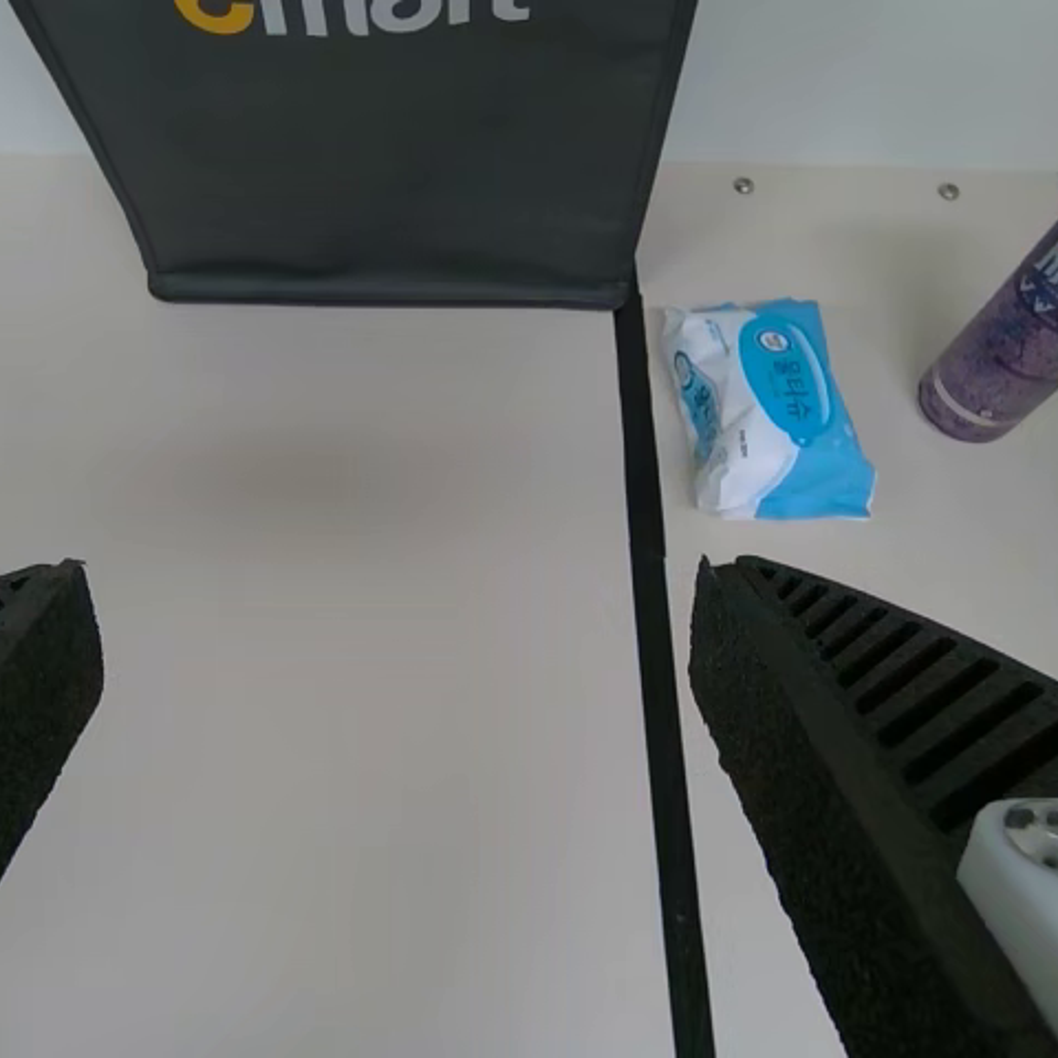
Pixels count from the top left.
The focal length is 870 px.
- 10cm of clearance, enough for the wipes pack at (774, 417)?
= Yep
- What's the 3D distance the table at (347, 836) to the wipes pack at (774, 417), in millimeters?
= 297
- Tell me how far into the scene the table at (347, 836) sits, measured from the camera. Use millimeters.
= 406
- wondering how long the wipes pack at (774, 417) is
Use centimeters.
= 12.3
